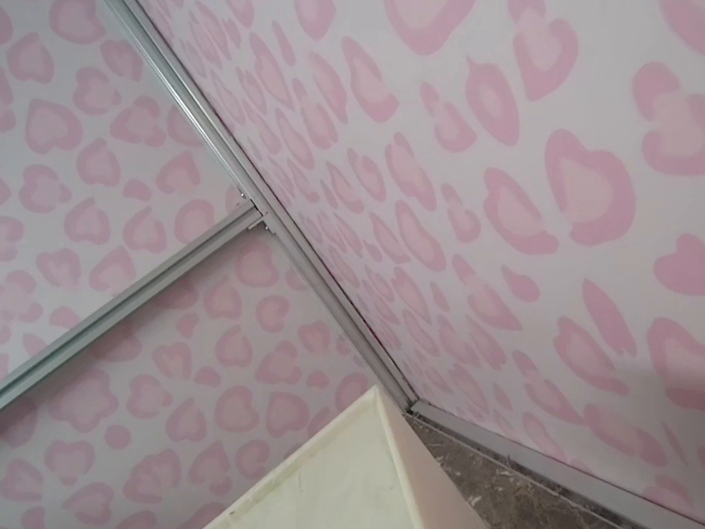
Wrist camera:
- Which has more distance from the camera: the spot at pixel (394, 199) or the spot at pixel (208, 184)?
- As for the spot at pixel (208, 184) and the spot at pixel (394, 199), the farther away is the spot at pixel (208, 184).
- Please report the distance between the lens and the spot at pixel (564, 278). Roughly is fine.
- The range from the camera to the spot at pixel (564, 278) is 315 mm.
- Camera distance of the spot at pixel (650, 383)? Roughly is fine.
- From the viewpoint of this photo, the spot at pixel (650, 383) is 293 mm away.
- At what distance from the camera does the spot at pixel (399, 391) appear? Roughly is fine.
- Seen from the camera, the spot at pixel (399, 391) lies at a depth of 872 mm.
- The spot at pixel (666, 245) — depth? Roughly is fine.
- The spot at pixel (666, 245) appears at a camera distance of 229 mm.
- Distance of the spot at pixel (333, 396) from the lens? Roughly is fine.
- The z-distance from the camera to the spot at pixel (333, 396) is 875 mm.
